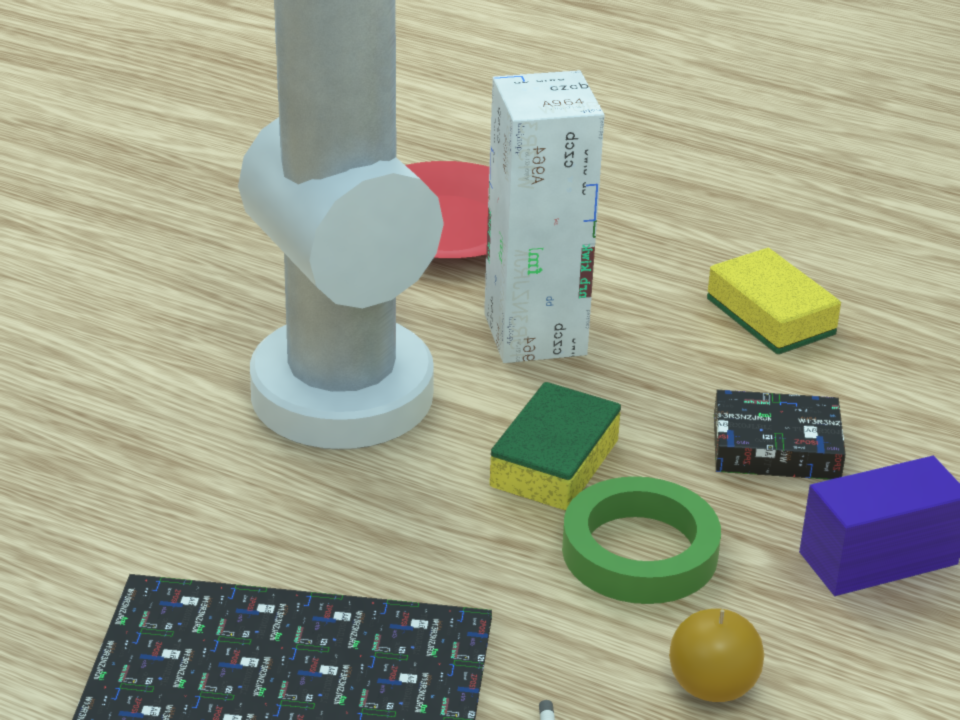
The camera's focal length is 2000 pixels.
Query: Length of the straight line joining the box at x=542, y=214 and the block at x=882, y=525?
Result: 1 ft
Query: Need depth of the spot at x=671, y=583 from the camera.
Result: 4 ft
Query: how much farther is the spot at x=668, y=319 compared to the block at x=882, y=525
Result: 1 ft
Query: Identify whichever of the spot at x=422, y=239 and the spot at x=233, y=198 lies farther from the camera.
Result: the spot at x=233, y=198
